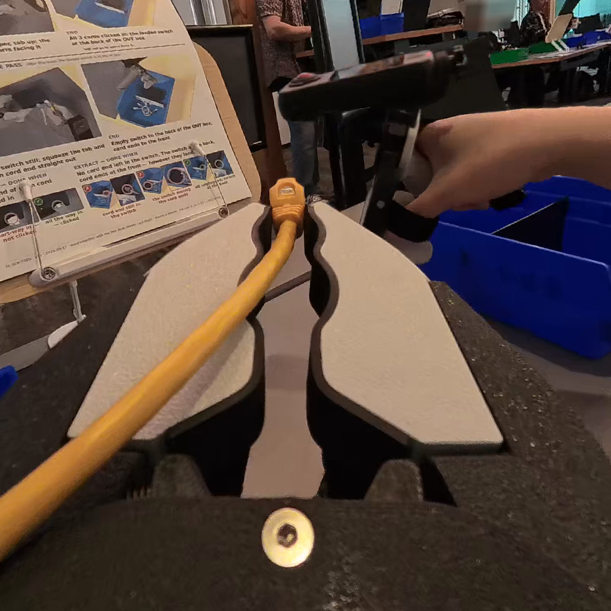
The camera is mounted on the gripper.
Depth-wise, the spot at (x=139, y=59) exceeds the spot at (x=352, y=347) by 36.5 cm.
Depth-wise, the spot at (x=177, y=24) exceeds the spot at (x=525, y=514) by 41.1 cm.
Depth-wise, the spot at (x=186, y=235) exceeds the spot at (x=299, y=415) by 8.1 cm.
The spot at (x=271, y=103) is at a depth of 297.9 cm.
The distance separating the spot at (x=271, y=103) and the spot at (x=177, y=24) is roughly 277.0 cm.
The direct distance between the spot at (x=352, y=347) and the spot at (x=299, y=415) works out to 33.0 cm.
